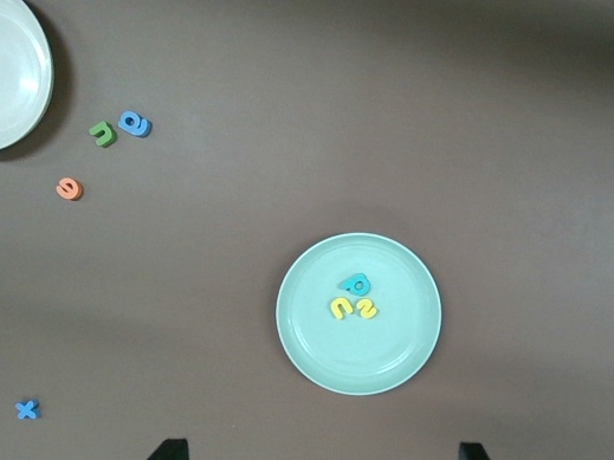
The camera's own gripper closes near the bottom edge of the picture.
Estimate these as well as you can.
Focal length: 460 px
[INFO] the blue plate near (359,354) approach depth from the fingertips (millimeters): 407
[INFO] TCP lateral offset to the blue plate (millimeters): right: 16
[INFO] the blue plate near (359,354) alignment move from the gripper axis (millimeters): right: 16, down: 74
